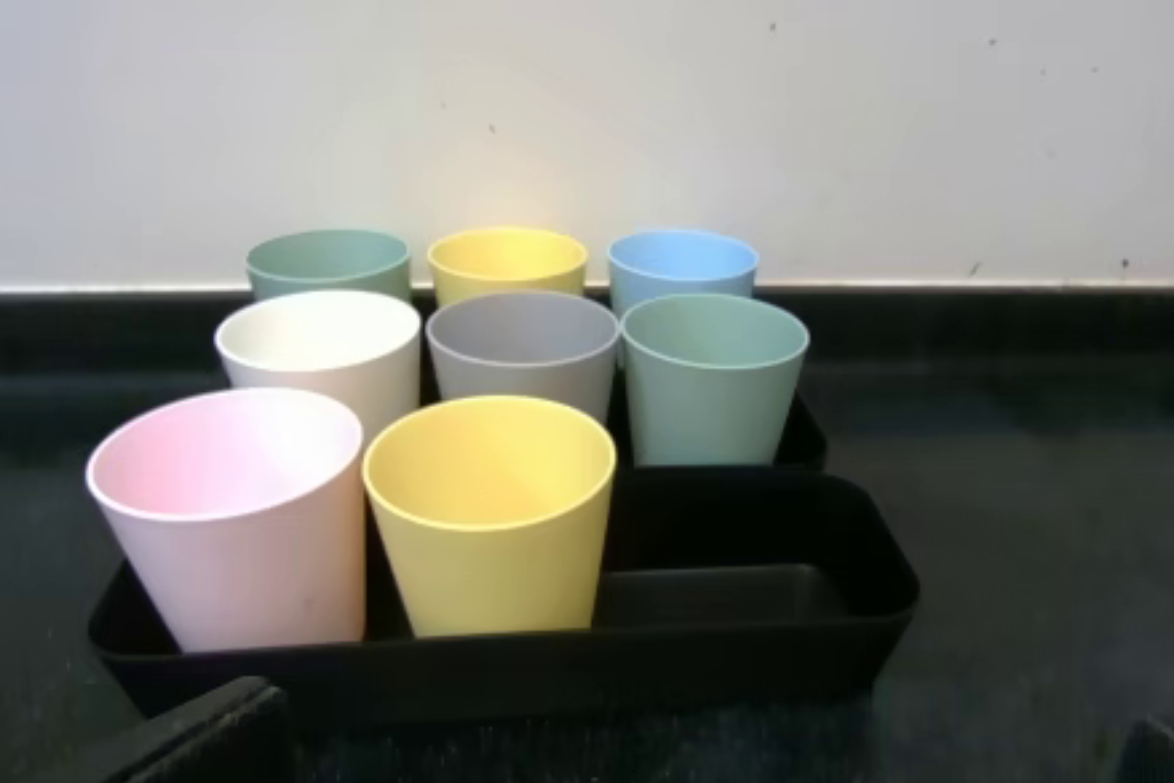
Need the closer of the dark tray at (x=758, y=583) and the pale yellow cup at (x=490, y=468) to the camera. The pale yellow cup is nearer.
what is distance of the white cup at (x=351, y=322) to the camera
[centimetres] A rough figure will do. Roughly 35 centimetres from the viewpoint.
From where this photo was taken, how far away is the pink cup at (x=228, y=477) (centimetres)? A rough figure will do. 28 centimetres or so.
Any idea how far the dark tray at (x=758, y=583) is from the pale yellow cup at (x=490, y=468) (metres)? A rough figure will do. Estimated: 0.12 metres.
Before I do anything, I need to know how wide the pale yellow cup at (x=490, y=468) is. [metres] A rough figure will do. 0.07 metres
